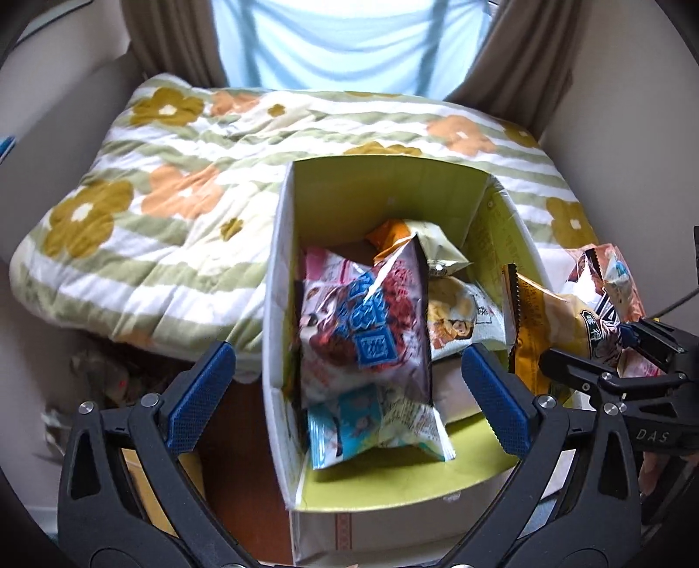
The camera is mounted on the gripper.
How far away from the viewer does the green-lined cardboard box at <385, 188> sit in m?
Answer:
0.296 m
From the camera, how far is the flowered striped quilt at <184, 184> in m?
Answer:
0.615 m
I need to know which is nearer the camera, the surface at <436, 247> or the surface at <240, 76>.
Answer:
The surface at <436, 247>
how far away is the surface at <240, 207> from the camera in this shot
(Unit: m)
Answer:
0.611 m
